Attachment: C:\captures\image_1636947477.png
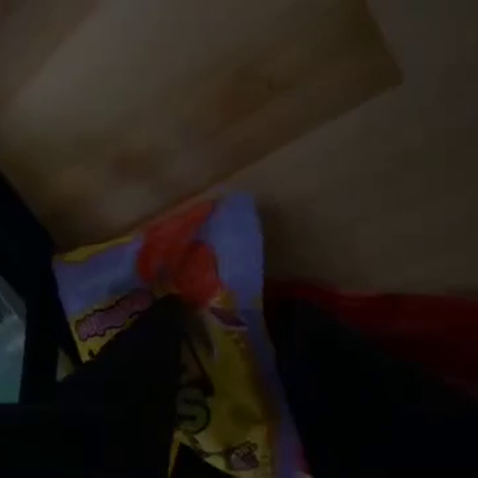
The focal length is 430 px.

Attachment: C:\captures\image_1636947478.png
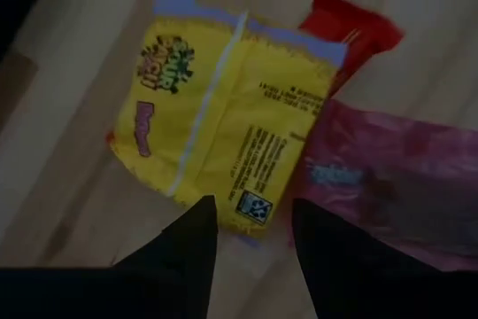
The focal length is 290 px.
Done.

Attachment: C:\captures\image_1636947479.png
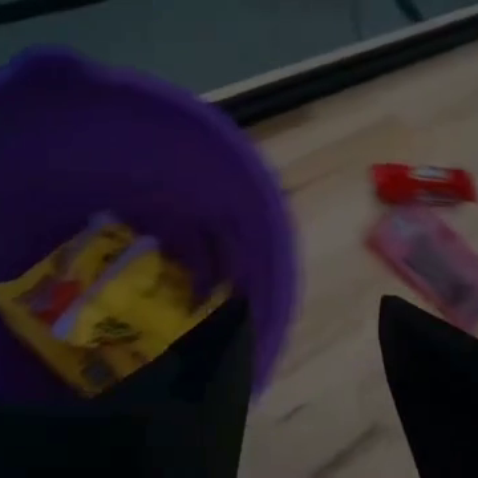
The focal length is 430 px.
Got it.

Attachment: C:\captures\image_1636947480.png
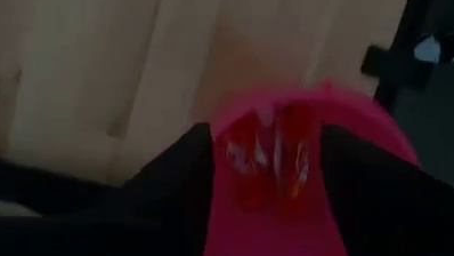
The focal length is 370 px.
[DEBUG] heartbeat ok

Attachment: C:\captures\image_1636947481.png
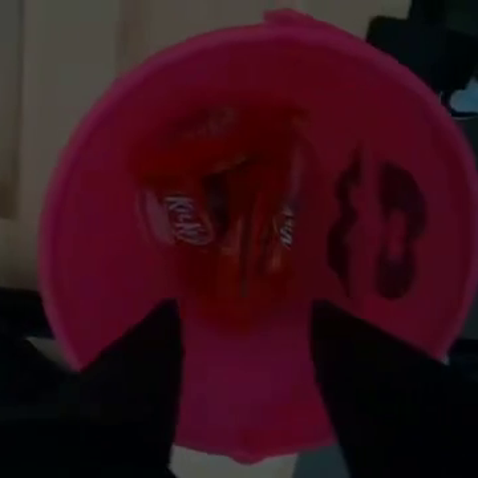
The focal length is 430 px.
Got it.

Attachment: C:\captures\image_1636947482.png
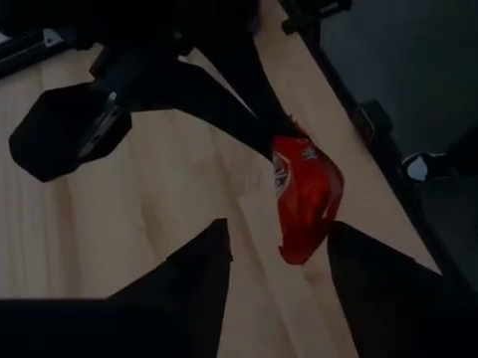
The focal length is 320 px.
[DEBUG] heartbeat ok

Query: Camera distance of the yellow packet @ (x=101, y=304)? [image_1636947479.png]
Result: 8.4 inches
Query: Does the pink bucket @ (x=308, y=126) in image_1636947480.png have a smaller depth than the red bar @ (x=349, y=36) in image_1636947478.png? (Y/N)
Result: N
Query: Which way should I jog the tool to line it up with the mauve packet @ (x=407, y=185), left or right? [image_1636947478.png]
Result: right
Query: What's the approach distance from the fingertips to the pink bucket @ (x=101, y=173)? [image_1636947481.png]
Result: 2.4 inches
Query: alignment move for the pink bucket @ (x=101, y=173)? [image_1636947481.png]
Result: 2.0 inches left and 1.0 inches up
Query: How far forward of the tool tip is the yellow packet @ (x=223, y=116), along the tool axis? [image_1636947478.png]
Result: 0.4 inches
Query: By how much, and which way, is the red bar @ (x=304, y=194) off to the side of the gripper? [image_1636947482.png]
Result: 0.3 inches right
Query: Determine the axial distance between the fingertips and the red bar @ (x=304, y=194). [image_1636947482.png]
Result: 0.5 inches
